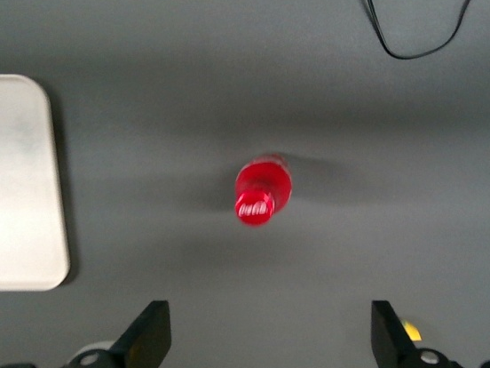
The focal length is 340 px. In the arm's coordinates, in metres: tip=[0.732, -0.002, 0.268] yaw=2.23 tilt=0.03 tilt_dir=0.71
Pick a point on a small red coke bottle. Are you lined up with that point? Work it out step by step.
Small red coke bottle: pixel (267, 188)
Going straight down, the gripper lands at: (280, 198)
Gap right in the picture: about -0.005 m
Gap up in the picture: about 0.036 m
Picture right, in the arm's axes = (cos(yaw), sin(yaw)) = (cos(2.23), sin(2.23)) = (-0.612, 0.790)
Picture up, in the arm's axes = (-sin(yaw), cos(yaw)) = (-0.790, -0.612)
Move = gap right * picture right + gap up * picture up = -0.005 * (-0.612, 0.790) + 0.036 * (-0.790, -0.612) = (-0.025, -0.026) m
Target = tip + move = (0.732, -0.002) + (-0.025, -0.026) = (0.707, -0.028) m
Length of the move = sqrt((-0.025)^2 + (-0.026)^2) = 0.036 m
Lined up (within 0.02 m)? 0.036 >= 0.02, so no
